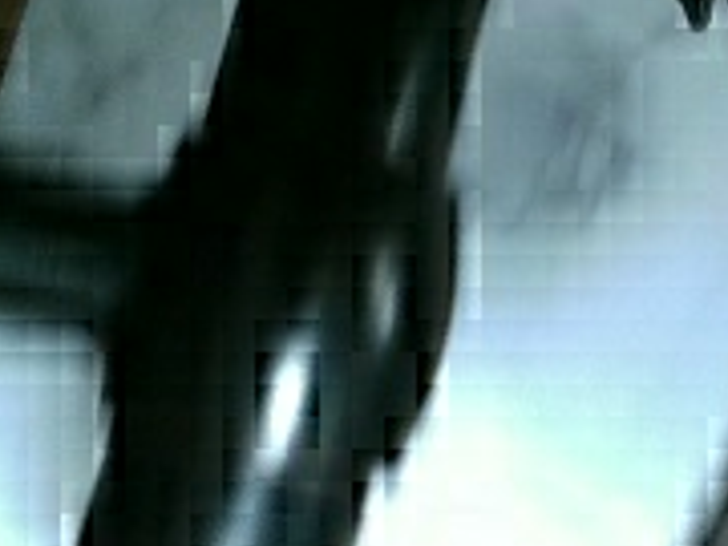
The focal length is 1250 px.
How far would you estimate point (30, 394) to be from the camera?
0.584ft

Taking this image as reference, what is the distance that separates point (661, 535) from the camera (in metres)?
0.183

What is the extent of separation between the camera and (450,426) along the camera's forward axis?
0.185 metres

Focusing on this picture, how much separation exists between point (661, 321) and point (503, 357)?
2.6 centimetres

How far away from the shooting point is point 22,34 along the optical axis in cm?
19.3

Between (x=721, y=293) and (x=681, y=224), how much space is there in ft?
0.042

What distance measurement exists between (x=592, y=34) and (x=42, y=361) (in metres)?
0.100

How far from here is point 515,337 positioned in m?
0.189

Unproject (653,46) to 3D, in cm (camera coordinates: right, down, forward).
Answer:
(4.8, -3.8, 20.4)

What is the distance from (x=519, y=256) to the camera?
0.631ft

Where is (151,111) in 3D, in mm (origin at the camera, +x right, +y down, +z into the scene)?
(-32, -25, 193)

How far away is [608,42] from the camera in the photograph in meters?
0.203

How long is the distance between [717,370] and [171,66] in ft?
0.316

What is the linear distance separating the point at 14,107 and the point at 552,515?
10.0 cm

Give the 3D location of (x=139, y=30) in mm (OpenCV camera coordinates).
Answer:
(-34, -37, 195)

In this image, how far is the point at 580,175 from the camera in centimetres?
19.7

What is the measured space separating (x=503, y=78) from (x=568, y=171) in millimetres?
19

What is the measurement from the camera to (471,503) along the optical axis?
0.595ft
